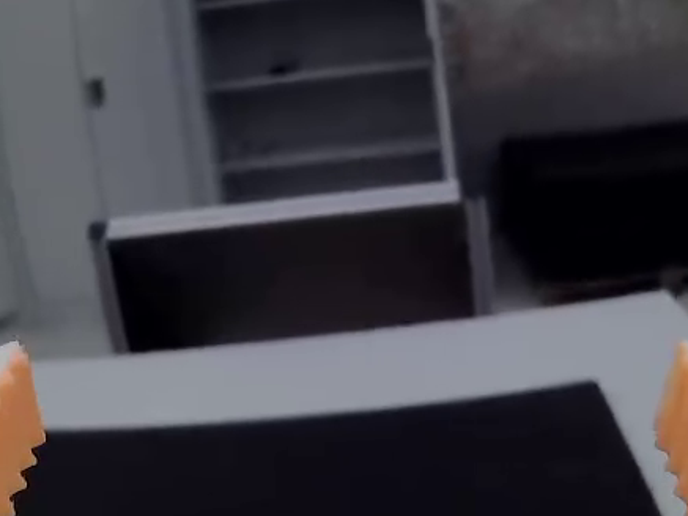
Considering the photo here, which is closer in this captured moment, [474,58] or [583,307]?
[583,307]

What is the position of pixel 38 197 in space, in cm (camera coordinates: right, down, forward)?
(-134.1, -25.9, 362.2)

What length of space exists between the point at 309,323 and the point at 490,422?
2.935ft

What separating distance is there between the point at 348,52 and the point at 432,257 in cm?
212.9

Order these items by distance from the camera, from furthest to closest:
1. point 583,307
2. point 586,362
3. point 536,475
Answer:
point 583,307, point 586,362, point 536,475

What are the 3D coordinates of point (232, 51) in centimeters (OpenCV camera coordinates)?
(-47.9, -88.6, 364.0)

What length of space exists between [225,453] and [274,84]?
9.814 ft

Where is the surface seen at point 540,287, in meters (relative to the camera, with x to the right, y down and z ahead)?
(0.723, 0.110, 3.143)

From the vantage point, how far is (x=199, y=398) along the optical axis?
1018 millimetres

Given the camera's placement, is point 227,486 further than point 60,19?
No

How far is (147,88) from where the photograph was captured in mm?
3427

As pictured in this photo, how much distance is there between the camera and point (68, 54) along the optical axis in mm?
3418

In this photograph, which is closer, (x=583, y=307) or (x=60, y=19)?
(x=583, y=307)

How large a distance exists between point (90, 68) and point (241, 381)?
271.4 cm

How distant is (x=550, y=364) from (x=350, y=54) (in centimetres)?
280.4

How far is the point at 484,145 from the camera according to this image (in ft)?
12.853

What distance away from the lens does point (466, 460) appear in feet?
2.585

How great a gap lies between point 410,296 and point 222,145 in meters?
2.246

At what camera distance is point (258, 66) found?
364.9cm

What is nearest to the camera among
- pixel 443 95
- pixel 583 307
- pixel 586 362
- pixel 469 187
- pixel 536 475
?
pixel 536 475

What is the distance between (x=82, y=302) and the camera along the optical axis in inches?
146.99

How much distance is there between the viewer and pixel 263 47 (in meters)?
3.628

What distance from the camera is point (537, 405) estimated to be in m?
0.872
